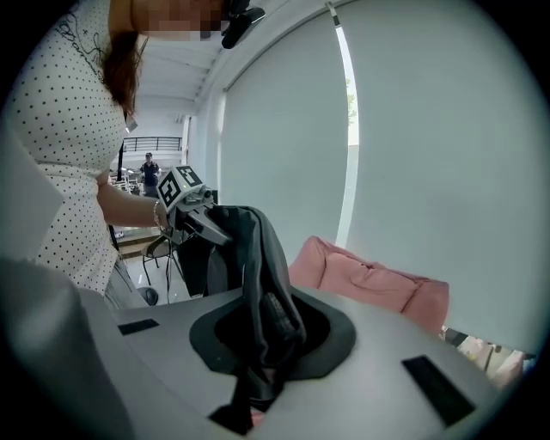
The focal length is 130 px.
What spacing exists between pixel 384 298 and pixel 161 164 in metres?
7.334

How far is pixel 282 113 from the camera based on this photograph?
728mm

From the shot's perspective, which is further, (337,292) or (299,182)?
(299,182)

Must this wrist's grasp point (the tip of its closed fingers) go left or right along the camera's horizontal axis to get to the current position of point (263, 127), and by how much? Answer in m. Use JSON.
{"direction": "left", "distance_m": 0.092}

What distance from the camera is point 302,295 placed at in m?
0.085

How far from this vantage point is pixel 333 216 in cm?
60.3

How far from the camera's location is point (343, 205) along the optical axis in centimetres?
56.0

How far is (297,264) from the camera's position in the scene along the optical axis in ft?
1.764

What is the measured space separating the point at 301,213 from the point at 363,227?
343 mm

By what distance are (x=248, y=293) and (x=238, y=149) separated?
136.5 cm

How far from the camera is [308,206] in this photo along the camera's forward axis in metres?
0.696

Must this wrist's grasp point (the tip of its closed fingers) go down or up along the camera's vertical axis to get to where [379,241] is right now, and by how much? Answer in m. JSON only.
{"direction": "down", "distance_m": 0.044}

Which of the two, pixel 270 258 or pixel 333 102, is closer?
pixel 270 258

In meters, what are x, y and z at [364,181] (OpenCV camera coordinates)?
(0.375, -0.154, 0.477)

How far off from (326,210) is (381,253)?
320mm

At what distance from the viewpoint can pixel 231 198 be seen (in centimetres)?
138.9

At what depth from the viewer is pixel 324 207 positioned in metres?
0.629

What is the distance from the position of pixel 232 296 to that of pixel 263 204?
923 millimetres

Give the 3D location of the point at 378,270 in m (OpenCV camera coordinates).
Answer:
(0.386, 0.197, 0.395)

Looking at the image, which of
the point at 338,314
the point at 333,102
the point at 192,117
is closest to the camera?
the point at 338,314

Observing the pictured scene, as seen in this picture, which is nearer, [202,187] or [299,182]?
[202,187]

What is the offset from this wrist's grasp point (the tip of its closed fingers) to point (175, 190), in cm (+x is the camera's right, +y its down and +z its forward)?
(-18.1, -10.5, 9.8)

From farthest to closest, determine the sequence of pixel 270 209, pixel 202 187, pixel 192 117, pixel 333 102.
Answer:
pixel 192 117 → pixel 270 209 → pixel 333 102 → pixel 202 187

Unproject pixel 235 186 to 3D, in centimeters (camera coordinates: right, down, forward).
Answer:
(-41.7, -33.1, 128.6)

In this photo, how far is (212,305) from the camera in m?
0.070

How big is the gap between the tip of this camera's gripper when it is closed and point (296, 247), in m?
0.715

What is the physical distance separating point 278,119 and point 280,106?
100mm
